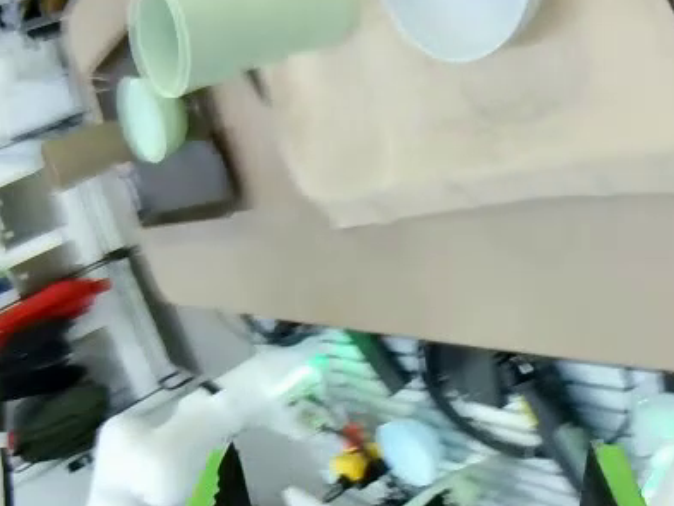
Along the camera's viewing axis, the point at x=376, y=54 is 48.0 centimeters out.
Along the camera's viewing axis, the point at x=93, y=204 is 410.0 centimeters out.
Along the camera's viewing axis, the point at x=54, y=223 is 393.9 centimeters out.
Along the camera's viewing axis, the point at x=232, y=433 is 103.0 centimeters out.
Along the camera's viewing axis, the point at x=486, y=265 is 49.0 centimeters out.
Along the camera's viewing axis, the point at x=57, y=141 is 84.3 centimeters out.
